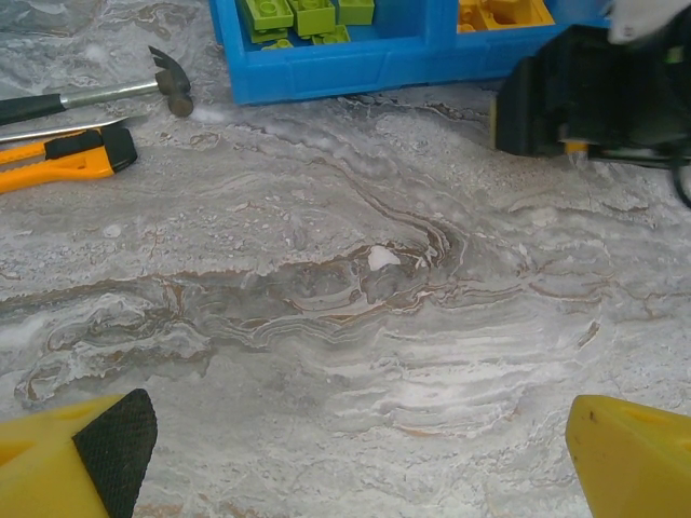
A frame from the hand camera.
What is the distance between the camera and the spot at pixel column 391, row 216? I'd say 30.7 cm.
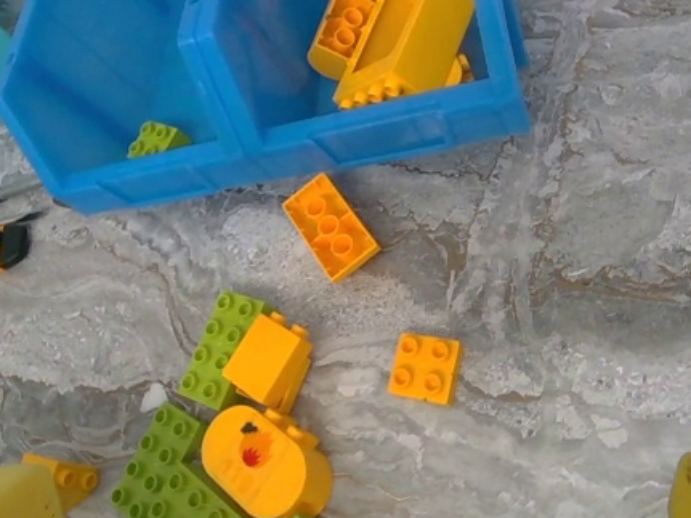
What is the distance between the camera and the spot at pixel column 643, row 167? I'd say 31.0 cm.
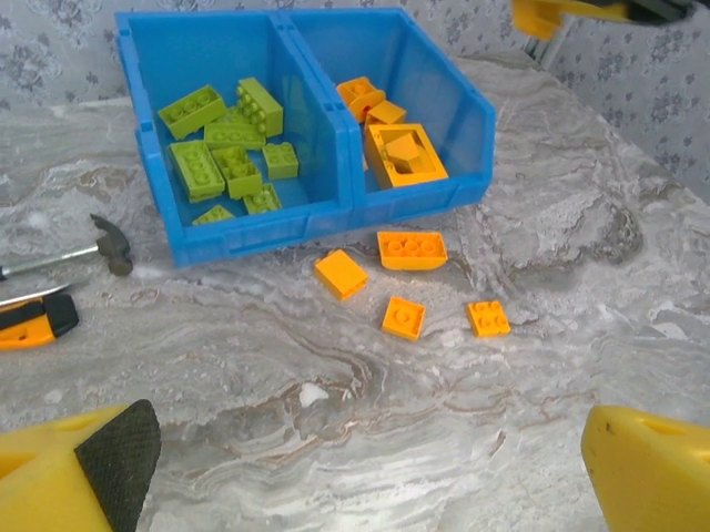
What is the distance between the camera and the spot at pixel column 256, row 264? I'd say 39.5 cm.
